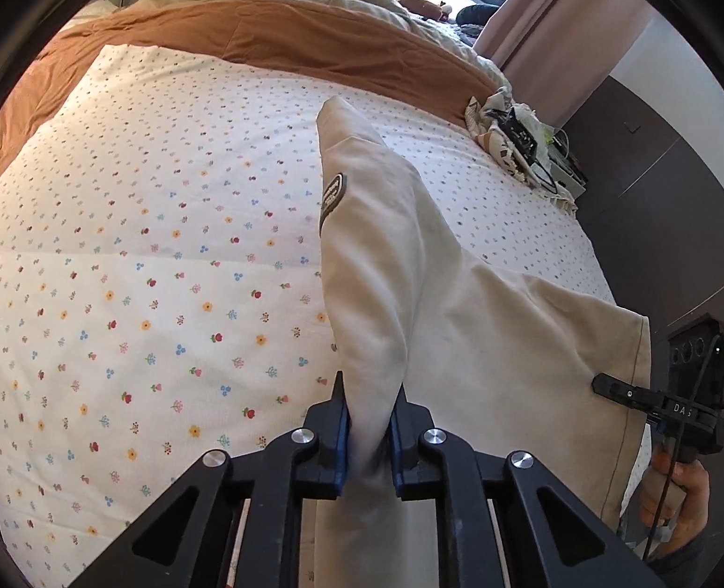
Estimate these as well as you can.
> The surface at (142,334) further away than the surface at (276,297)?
No
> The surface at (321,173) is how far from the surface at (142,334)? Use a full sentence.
From the surface at (142,334) to the surface at (321,173) it is 22.9 centimetres.
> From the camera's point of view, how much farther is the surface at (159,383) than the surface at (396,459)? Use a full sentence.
Behind the surface at (396,459), at a greater camera distance, sits the surface at (159,383), by 6.4 centimetres.
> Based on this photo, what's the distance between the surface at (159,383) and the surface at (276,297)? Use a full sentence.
Measured in 3D, the distance from the surface at (159,383) to the surface at (276,297) is 10.0 centimetres.
